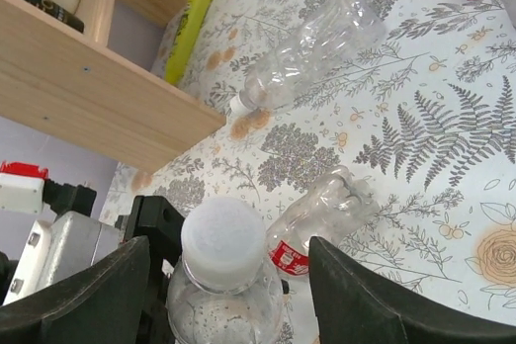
If one were laid flat on top of the other, which could completely hide the other from above, the bottle located at (344, 27) or the small round whitish plastic cap located at (223, 232)?
[a] the bottle [b] the small round whitish plastic cap
[a]
A pointer held at the bottle located at (344, 27) should indicate the small round whitish plastic cap located at (223, 232). Which way in the image does it aim horizontally, right or left?
[a] left [b] right
[a]
Which is less likely to get stuck when fed through a small hole, the bottle located at (344, 27) or the small round whitish plastic cap located at (223, 232)?
[a] the bottle [b] the small round whitish plastic cap
[b]
If this photo were mirrored horizontally, which would appear on the left, the bottle located at (344, 27) or the small round whitish plastic cap located at (223, 232)?
[a] the bottle [b] the small round whitish plastic cap
[a]
Printing this photo line by line beginning at the top, would the small round whitish plastic cap located at (223, 232) start printing later than the bottle located at (344, 27)?
[a] no [b] yes
[b]
